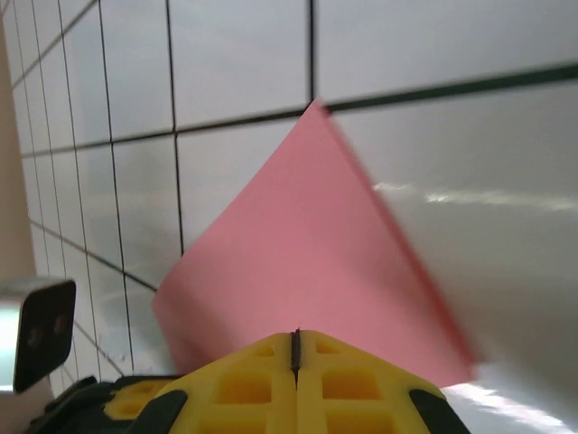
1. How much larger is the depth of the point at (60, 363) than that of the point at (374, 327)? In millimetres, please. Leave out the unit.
57
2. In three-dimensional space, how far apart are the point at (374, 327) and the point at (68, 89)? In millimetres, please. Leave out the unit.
351
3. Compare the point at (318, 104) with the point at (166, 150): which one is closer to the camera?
point at (318, 104)
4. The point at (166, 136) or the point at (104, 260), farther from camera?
point at (104, 260)
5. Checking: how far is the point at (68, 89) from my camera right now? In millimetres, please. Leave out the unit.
327
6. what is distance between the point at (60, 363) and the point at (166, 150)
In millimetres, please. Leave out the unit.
121
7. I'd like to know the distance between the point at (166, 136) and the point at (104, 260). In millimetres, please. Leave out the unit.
165
